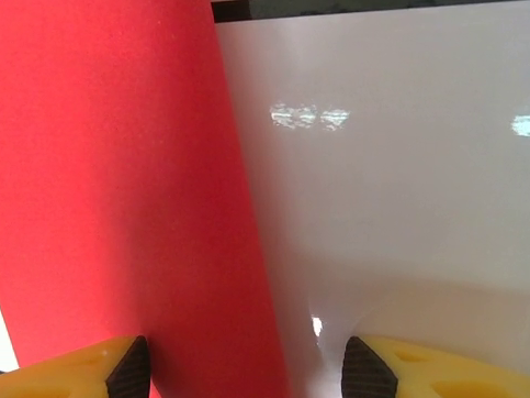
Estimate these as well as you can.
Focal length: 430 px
Question: hand lined up w/ the red paper sheet @ (66, 45) to within 3 centimeters? Write 1 for yes and 0 for no.
Answer: 0

Question: Quick check: fingertips to the red paper sheet @ (66, 45), along the approach axis, how far? Tell me briefly.
Answer: Estimated 2.9 centimeters.

